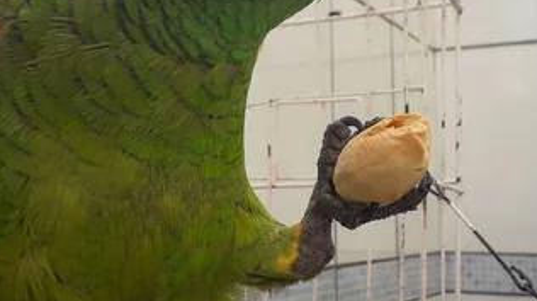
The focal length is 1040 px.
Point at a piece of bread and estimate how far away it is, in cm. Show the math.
Pixel: (384, 160)
Edges: (340, 194), (429, 124)
Apparent size = sqrt((429 - 340)^2 + (194 - 124)^2) = 113 px
Actual size: about 5.0 cm
Distance from the camera = focal length * actual size / apparent size = 1040 * 5.0 / 113 = 46.0 cm
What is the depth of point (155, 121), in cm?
44.0
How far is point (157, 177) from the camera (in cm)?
44.2
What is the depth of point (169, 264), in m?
0.451
